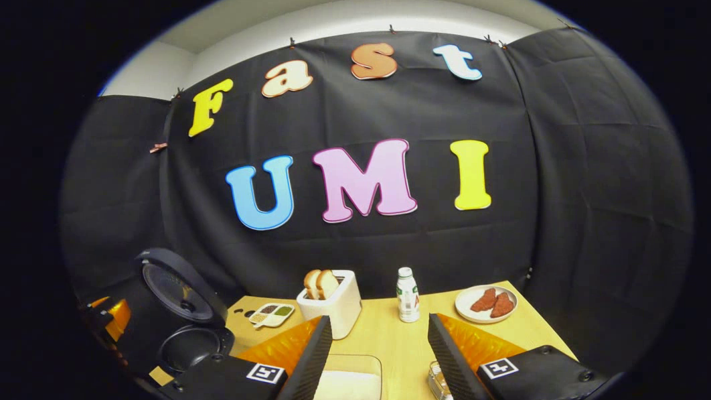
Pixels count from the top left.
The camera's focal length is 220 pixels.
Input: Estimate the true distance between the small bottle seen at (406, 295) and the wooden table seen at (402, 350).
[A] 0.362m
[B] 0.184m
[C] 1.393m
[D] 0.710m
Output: B
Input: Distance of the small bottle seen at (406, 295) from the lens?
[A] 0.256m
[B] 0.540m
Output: B
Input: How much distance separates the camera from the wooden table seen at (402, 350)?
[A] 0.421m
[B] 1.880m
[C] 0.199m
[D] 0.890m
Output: A
